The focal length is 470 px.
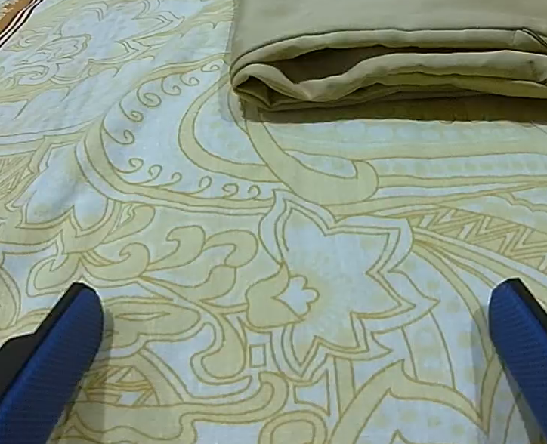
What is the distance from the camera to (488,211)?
0.465 feet

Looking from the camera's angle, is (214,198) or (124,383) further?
(214,198)

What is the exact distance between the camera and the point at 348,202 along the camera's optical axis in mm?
147

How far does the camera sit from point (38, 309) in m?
0.120

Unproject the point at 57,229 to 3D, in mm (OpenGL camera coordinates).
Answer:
(-71, -4, -141)

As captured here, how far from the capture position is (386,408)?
0.336 feet

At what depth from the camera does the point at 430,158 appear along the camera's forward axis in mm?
160

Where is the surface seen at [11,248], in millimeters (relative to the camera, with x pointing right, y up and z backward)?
(-85, -11, -134)

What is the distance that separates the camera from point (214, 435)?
0.329ft

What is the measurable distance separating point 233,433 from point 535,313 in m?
0.073

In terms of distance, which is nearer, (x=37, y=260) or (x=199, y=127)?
(x=37, y=260)

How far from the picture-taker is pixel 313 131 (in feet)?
0.564

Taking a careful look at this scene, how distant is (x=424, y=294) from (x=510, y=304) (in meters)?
0.028

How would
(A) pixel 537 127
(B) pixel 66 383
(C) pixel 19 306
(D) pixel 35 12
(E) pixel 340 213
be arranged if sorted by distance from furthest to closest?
(D) pixel 35 12
(A) pixel 537 127
(E) pixel 340 213
(C) pixel 19 306
(B) pixel 66 383

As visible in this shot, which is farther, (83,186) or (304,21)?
(304,21)

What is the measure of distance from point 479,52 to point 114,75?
0.546ft

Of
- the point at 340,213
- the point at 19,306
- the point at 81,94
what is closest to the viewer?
the point at 19,306

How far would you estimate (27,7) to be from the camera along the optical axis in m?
0.297

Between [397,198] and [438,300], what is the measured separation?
40mm

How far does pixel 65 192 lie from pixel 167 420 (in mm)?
88

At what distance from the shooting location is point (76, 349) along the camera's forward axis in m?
0.100

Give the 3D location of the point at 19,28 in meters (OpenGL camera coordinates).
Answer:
(-0.181, 0.129, -0.269)
